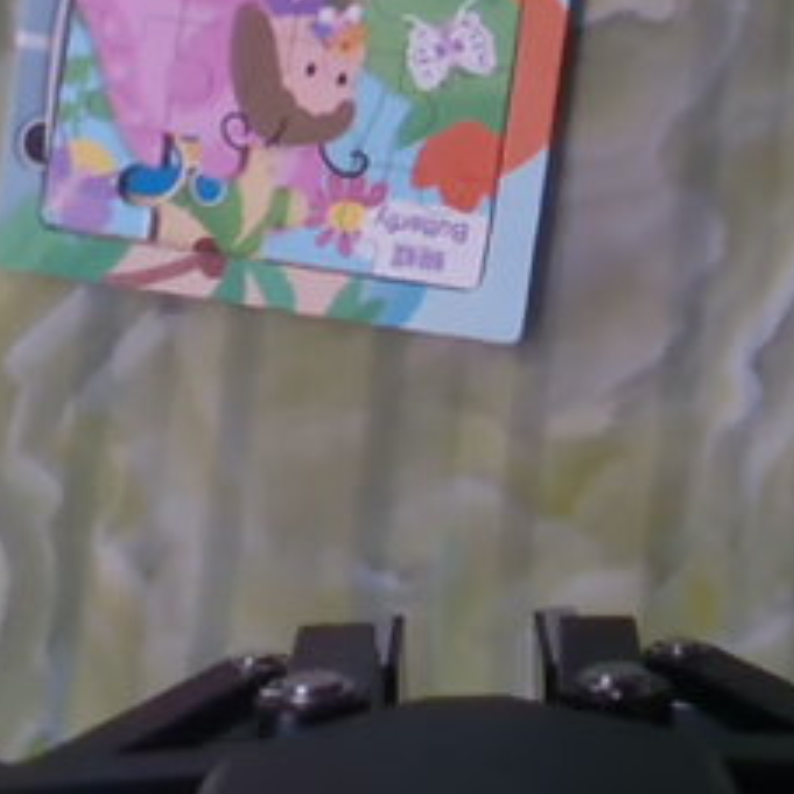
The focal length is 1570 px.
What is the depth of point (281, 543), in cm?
43.1
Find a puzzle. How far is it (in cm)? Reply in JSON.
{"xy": [292, 33], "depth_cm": 43.2}
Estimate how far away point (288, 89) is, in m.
0.43
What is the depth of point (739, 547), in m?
0.43
